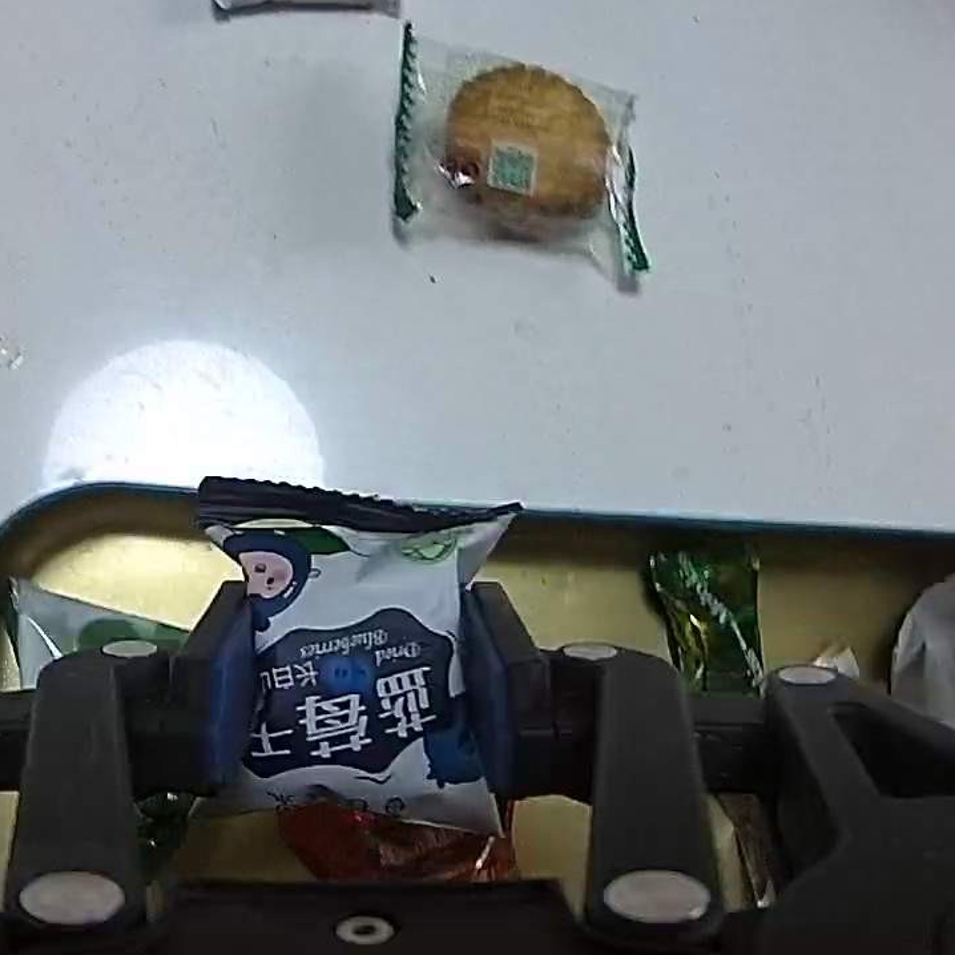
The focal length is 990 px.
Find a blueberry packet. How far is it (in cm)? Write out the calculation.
Pixel: (355, 585)
Endpoints: (340, 801), (359, 497)
Size in the image = √((359 - 340)² + (801 - 497)²) = 305 px
Actual size ≈ 4.6 cm
Depth = focal length × actual size / size in the image = 990 × 4.6 / 305 = 14.9 cm
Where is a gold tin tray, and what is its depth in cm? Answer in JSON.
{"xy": [127, 549], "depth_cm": 24.9}
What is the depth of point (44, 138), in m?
0.292
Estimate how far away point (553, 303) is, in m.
0.294
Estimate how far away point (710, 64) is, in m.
0.332
